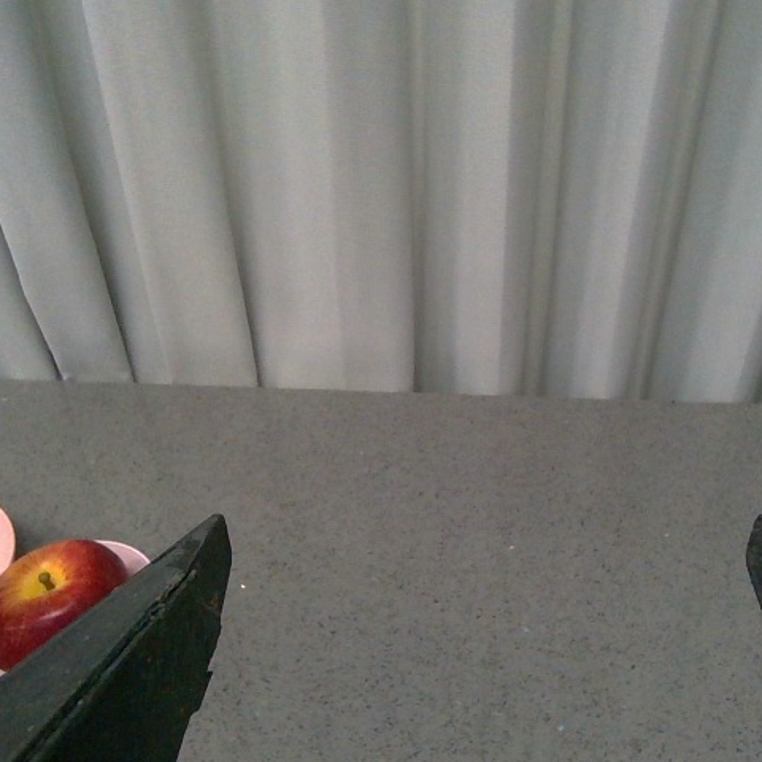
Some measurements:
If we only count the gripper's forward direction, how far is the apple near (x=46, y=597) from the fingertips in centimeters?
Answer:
Roughly 16.7 centimeters.
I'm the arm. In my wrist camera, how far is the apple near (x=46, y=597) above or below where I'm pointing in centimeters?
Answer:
Down 20.6 centimeters.
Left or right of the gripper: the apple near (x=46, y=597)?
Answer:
Left.
